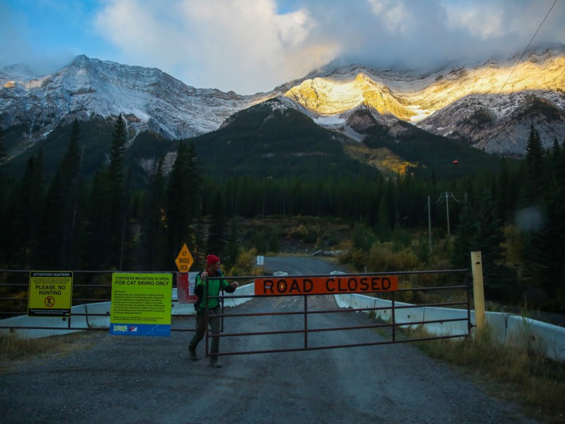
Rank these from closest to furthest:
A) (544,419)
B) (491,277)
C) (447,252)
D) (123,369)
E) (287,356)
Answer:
(544,419)
(123,369)
(287,356)
(491,277)
(447,252)

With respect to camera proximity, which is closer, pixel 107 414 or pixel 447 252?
pixel 107 414

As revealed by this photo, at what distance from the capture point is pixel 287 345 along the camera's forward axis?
33.7 feet

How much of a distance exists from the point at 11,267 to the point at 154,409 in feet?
147

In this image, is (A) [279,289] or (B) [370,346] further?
(B) [370,346]

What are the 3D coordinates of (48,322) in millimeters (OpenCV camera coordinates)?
(-6548, 3100, 11459)

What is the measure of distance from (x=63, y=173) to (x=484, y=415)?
5608cm

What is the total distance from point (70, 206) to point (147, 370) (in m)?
49.4

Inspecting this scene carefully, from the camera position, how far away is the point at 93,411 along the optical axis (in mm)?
5403

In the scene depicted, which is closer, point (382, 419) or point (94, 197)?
point (382, 419)

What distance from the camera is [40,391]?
20.2 feet

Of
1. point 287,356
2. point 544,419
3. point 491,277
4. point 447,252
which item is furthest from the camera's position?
point 447,252

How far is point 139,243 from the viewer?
186ft

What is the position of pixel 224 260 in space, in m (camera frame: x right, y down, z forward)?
(-7.33, 6.12, 51.79)

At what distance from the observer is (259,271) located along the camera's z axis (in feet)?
138

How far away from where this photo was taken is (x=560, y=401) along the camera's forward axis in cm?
553

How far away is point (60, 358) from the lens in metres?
8.44

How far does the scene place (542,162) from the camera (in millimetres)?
71869

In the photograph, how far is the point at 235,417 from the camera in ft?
17.2

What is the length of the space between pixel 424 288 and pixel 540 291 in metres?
36.3

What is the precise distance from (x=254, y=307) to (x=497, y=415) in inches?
648

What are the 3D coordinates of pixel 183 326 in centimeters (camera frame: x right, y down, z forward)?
(-343, 394, 1422)

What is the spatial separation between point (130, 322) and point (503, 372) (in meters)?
7.24
